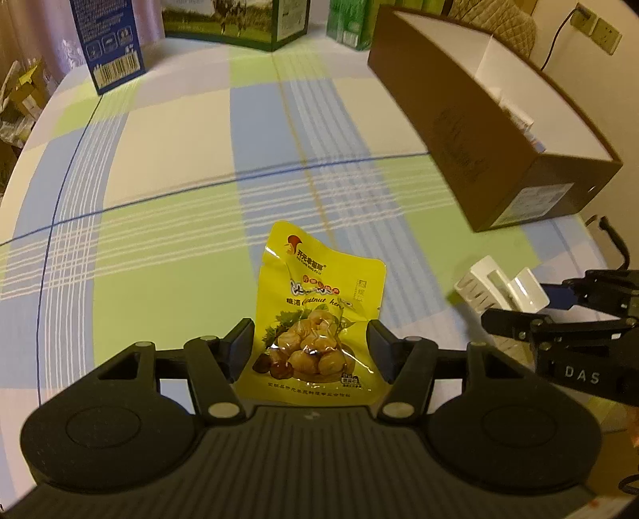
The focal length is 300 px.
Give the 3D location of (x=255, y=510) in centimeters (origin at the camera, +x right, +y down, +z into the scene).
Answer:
(-0.9, 4.1, 3.4)

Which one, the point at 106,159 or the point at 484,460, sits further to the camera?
the point at 106,159

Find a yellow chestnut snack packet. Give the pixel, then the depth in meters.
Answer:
[319, 295], 0.174 meters

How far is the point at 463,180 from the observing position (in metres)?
0.274

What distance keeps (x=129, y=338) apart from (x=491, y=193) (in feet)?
1.097

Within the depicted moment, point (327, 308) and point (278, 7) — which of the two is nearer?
point (327, 308)

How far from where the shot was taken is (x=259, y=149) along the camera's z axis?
11.62 inches

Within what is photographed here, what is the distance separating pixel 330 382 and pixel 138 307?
0.162m

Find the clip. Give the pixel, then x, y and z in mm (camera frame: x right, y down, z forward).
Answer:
(491, 286), at (127, 21, 187)

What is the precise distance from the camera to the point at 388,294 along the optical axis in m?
0.235

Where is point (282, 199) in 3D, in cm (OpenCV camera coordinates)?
(-2.9, -5.2, 26.8)

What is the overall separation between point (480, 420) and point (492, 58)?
0.604 m

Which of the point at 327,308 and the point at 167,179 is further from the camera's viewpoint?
the point at 167,179

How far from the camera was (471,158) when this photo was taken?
0.254 meters

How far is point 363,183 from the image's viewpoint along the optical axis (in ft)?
0.944

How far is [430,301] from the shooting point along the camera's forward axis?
23.6 cm

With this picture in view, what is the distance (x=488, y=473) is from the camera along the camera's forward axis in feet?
0.121

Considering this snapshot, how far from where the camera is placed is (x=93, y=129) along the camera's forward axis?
0.965ft

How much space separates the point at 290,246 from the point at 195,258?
0.322 ft

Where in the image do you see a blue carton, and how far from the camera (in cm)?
(112,43), 27.0 cm

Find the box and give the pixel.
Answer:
[459, 132]
